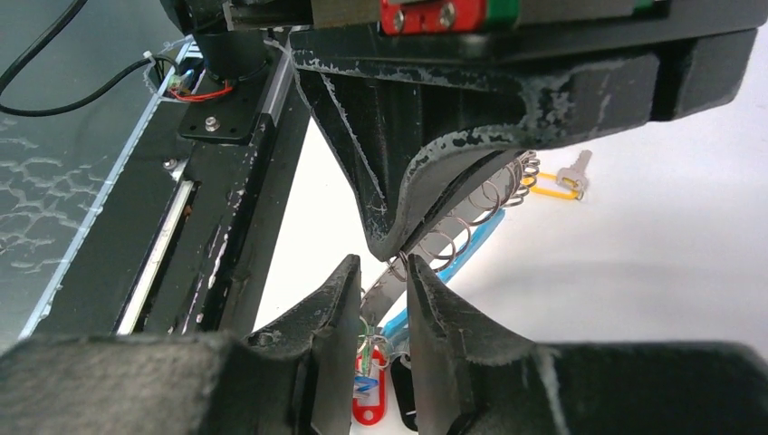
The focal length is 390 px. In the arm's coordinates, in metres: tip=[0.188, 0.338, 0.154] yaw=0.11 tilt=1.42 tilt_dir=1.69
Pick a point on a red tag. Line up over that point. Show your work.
Red tag: pixel (369, 408)
Going straight down, the gripper lands at: (382, 262)
Gap right in the picture ≈ -0.017 m
Gap up in the picture ≈ -0.040 m
Picture right, in the arm's axes = (cos(yaw), sin(yaw)) = (cos(0.11), sin(0.11)) = (0.994, 0.110)
Picture up, in the arm's axes = (-sin(yaw), cos(yaw)) = (-0.110, 0.994)
Move = gap right × picture right + gap up × picture up = -0.017 × (0.994, 0.110) + (-0.040) × (-0.110, 0.994) = (-0.012, -0.042) m
New position = tip + move = (0.188, 0.338) + (-0.012, -0.042) = (0.176, 0.296) m
Distance to move = √((-0.012)² + (-0.042)²) = 0.044 m
Lined up before moving (within 0.02 m)? 0.044 ≥ 0.02, so no
